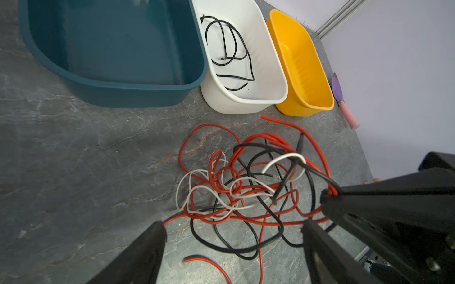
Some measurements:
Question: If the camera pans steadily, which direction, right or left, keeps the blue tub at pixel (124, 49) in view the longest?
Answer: left

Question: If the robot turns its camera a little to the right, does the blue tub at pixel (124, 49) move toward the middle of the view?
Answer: no

